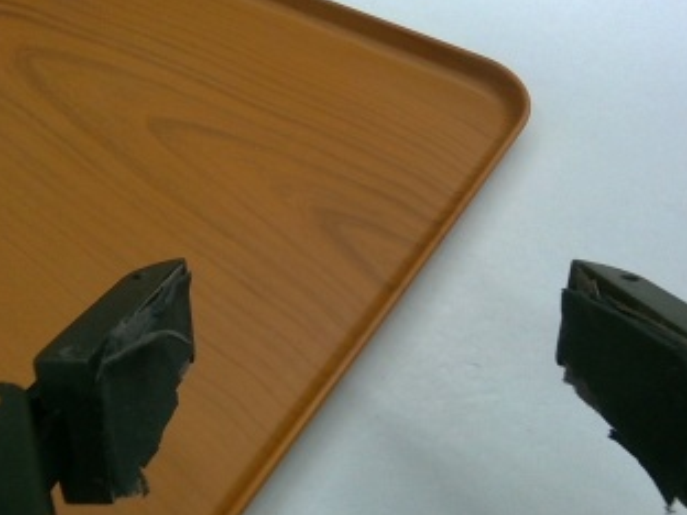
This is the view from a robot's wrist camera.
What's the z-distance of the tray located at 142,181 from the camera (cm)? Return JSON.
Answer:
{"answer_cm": 21.1}
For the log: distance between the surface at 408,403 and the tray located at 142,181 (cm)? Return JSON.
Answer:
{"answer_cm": 14.8}
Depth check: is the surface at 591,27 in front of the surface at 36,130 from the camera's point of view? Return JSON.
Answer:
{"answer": false}
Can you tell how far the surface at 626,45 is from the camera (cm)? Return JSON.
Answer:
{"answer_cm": 26.5}
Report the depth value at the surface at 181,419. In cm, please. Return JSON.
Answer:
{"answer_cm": 15.5}
